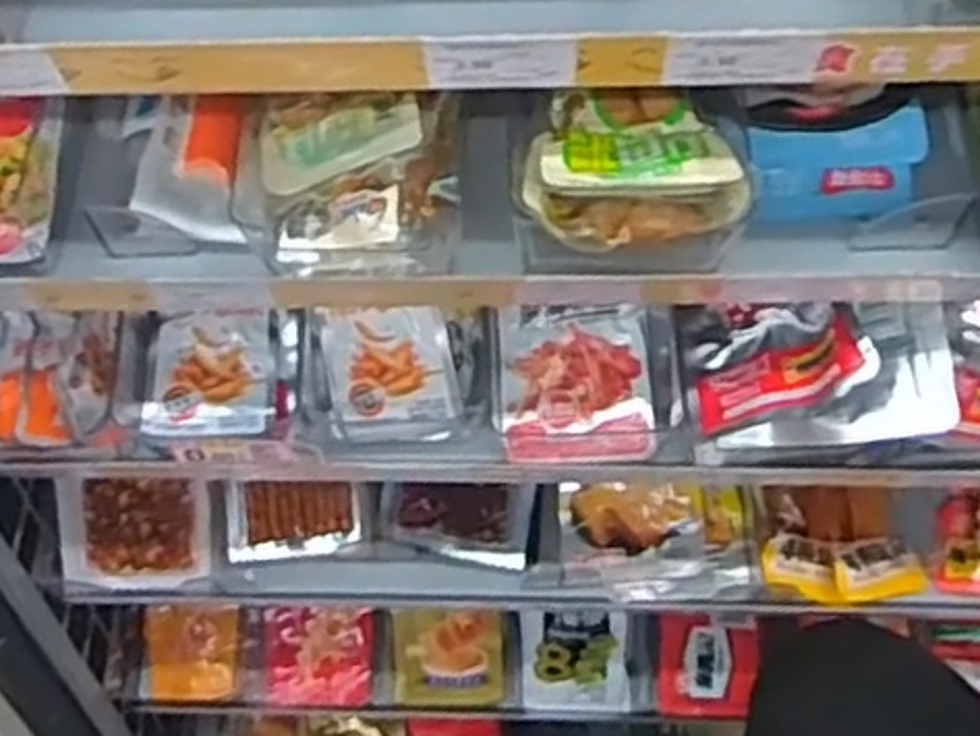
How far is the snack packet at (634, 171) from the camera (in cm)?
49.2
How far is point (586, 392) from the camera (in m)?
0.636
